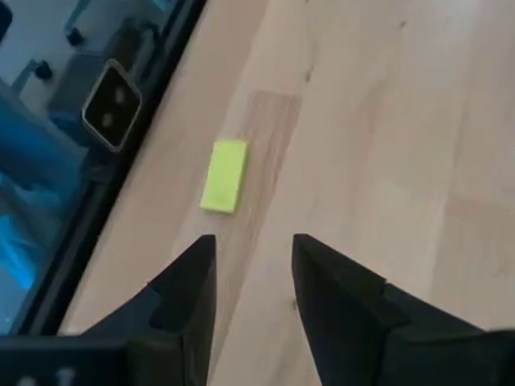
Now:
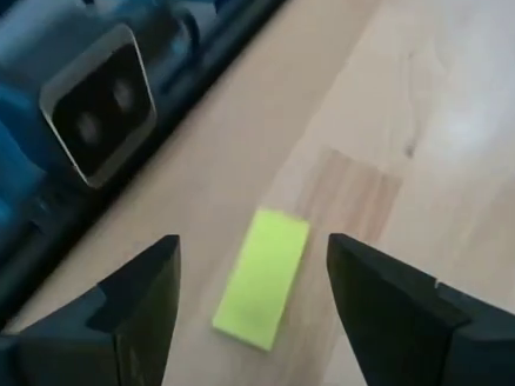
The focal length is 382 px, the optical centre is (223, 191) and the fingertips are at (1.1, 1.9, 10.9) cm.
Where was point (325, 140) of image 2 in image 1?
[252, 85]
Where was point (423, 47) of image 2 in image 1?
out of view
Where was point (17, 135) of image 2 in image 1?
[71, 135]
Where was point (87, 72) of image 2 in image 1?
[95, 91]
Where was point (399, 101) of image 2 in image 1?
[299, 41]
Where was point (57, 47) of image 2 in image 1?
[78, 84]
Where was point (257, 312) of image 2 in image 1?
[223, 196]
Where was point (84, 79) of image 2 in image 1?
[94, 95]
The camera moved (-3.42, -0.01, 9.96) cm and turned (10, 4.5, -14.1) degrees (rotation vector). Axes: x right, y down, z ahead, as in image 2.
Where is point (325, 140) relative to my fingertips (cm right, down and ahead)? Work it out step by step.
In image 1: (252, 85)
Lens distortion: small
Corrected for the turn = (252, 85) rotated by (-10, -4.5, 14.1) degrees = (238, 160)
Parallax in x = 238 - 325 = -87 px
Pixels from centre = 238 - 223 = 15 px
Depth = (focal length * move right - pixels from centre * move ahead) / parallax = (382 * (-3.42) - 15 * 9.96) / (-87) = (-1306.44 - 149.4) / (-87) = -1455.84 / (-87) = 16.7 cm
Right of the camera = (x - centre x) * depth / focal length = (325 - 223) * 16.7 / 382 = 4.5 cm
Down from the camera = (y - centre y) * depth / focal length = (140 - 191) * 16.7 / 382 = -2.2 cm
Offset = (right, down, depth) - fingertips = (4.5, -2.2, 16.7) - (1.1, 1.9, 10.9) = (3.4, -4.1, 5.8) cm
Between the fingers? no
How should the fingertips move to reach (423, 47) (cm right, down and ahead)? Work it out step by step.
In image 1: out of view, so can't triangulate
Estimated depth ~ 20.2 cm
Right of the camera ~ 10.7 cm
Down from the camera ~ -7.7 cm
Offset = (right, down, depth) - fingertips = (10.7, -7.7, 20.2) - (1.1, 1.9, 10.9) = (9.6, -9.6, 9.3) cm
Between the fingers? no
